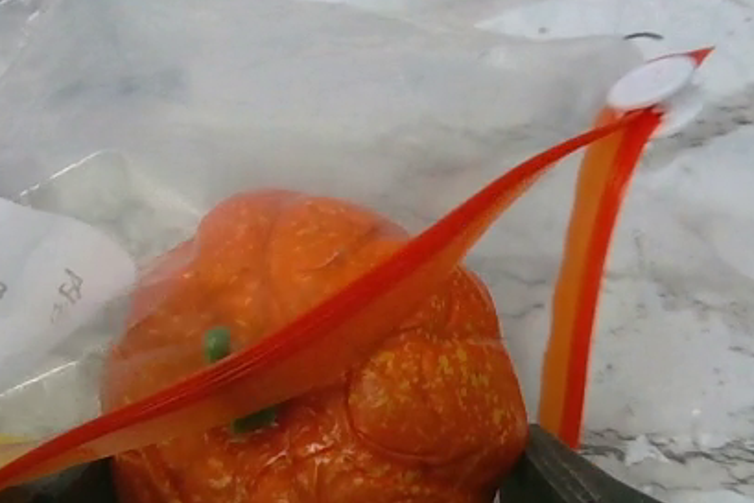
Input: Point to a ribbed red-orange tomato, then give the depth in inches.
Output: (332, 457), 4 inches
